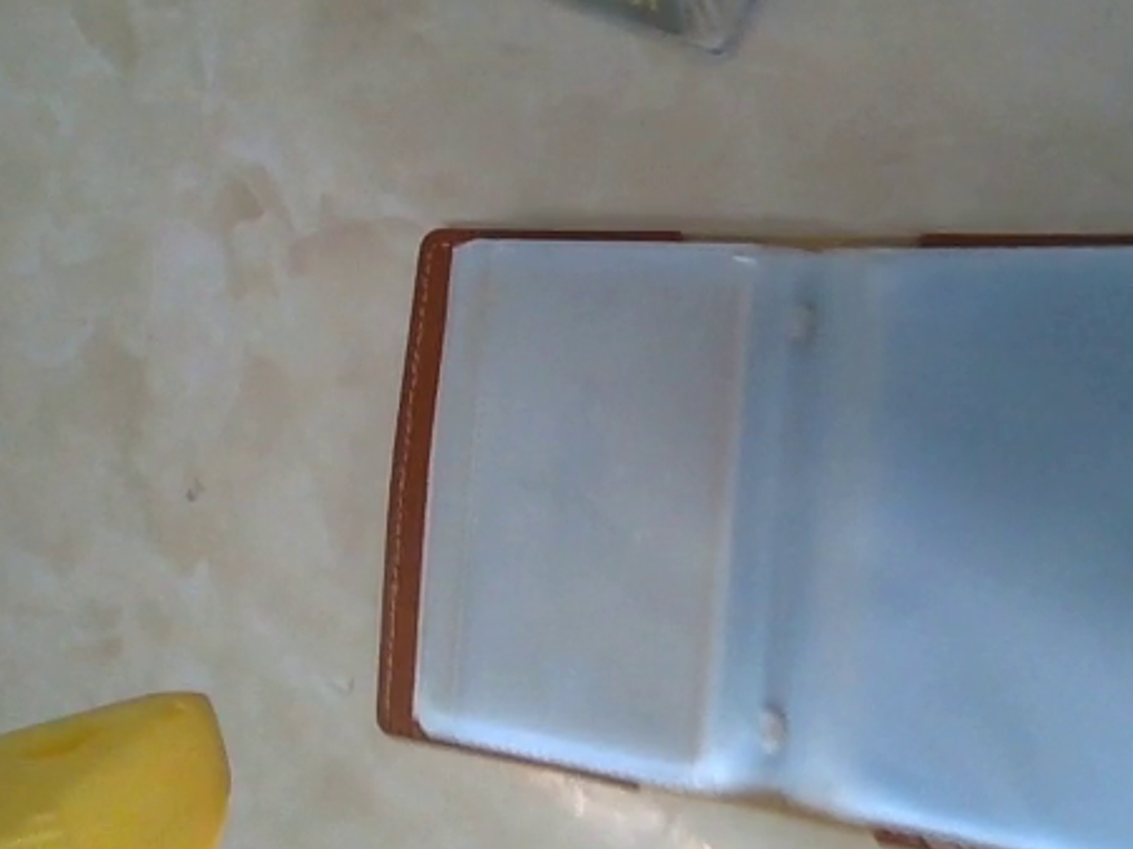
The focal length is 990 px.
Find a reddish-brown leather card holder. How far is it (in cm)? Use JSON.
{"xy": [832, 516], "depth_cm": 16.8}
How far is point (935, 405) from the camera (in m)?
0.163
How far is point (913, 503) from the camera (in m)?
0.164
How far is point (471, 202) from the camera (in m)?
0.206
